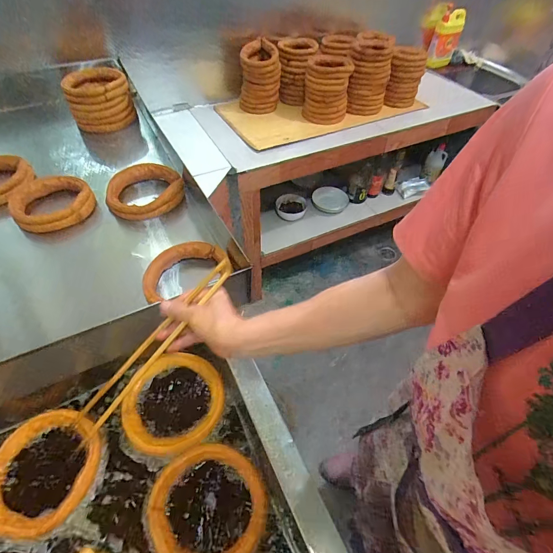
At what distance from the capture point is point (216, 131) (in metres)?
1.26

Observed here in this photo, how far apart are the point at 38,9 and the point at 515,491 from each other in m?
1.64

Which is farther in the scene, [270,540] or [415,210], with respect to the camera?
[270,540]

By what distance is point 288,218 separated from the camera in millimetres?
1468

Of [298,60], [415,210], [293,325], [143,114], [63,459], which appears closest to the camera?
[415,210]

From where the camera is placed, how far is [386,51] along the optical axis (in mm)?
1192

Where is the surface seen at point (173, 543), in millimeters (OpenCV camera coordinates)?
(-140, 362, 495)

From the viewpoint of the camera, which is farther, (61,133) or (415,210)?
(61,133)

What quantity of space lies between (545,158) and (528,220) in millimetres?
38

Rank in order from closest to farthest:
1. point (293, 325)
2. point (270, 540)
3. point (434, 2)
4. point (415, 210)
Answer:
point (415, 210)
point (293, 325)
point (270, 540)
point (434, 2)

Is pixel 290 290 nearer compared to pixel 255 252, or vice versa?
pixel 255 252

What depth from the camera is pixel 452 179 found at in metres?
0.29

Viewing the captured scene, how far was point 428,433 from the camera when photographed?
0.867 feet

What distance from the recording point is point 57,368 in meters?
0.51

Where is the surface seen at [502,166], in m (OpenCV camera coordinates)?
(0.153, -0.075, 0.221)

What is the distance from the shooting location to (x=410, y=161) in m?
1.61

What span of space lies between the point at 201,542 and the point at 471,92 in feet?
6.71

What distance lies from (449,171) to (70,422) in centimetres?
66.1

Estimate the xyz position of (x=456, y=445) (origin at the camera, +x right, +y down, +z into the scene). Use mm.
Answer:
(125, 116, 241)

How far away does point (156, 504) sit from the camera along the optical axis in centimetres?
52.0

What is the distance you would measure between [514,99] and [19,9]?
5.140 feet

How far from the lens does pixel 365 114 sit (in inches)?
51.75

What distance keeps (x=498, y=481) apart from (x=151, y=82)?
1.44 meters
